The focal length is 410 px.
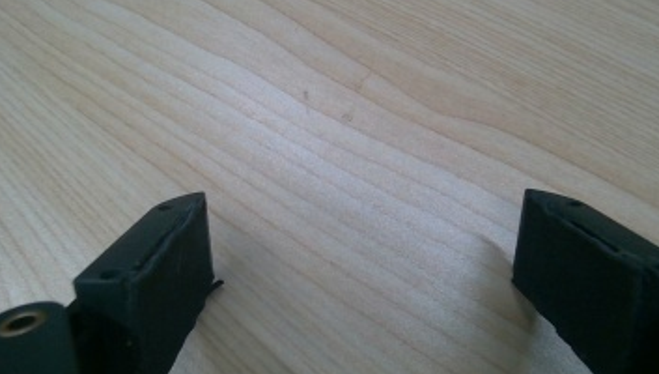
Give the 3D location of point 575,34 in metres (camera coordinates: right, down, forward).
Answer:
(0.090, -0.056, 0.147)

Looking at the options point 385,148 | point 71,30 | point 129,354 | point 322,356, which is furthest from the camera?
point 71,30

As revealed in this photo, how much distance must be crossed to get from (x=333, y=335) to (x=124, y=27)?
0.430 feet

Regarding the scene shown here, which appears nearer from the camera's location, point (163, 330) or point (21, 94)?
point (163, 330)

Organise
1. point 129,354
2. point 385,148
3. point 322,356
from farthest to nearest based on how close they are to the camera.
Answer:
point 385,148 → point 322,356 → point 129,354

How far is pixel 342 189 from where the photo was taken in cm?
11.6

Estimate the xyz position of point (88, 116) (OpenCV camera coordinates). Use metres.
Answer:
(-0.076, -0.022, 0.128)

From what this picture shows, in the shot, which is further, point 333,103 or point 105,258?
point 333,103

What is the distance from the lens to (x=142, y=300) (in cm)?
6.0

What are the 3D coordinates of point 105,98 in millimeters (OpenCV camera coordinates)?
(-73, -29, 131)

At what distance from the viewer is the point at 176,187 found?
0.379 feet

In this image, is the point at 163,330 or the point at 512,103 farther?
the point at 512,103

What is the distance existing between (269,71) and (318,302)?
78mm

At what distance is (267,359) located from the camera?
0.308 feet

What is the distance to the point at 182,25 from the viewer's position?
0.485ft

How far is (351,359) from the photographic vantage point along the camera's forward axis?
0.308 ft

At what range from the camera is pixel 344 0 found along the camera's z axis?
0.155 meters

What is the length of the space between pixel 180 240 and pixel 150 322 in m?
0.015

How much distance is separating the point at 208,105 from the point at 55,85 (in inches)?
2.09

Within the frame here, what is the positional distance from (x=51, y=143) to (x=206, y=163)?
0.161 ft

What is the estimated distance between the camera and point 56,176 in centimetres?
11.7

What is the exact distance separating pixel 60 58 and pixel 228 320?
11.1cm

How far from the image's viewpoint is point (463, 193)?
115 mm
